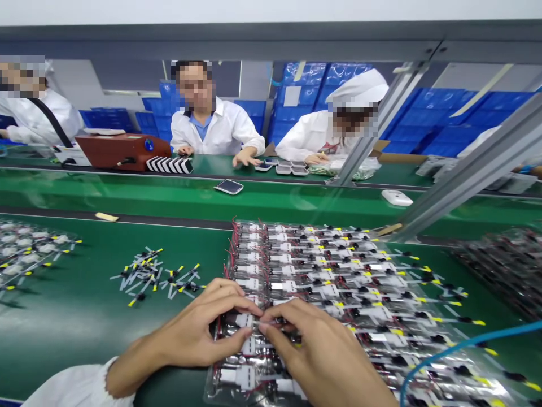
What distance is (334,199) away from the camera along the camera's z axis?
834 mm

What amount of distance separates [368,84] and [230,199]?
739 millimetres

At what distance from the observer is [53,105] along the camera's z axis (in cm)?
70.7

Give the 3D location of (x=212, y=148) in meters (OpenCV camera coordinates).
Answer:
(-0.368, -0.455, 1.063)

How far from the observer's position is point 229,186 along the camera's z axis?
61.2 cm

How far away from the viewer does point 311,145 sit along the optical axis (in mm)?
1085

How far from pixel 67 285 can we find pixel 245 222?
1.219 ft

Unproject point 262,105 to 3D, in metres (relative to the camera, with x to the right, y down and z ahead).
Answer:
(-0.166, -2.134, 3.028)

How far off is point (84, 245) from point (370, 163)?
1069mm

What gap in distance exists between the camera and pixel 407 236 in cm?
49.4

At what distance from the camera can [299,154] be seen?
0.95m

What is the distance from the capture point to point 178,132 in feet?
3.38

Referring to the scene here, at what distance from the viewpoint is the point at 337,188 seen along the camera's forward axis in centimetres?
80.0

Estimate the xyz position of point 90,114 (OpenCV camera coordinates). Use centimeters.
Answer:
(-340.2, -224.5, 276.0)

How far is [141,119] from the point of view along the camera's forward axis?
2937 mm

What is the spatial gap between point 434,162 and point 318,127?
55.6cm

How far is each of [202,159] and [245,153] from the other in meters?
0.45
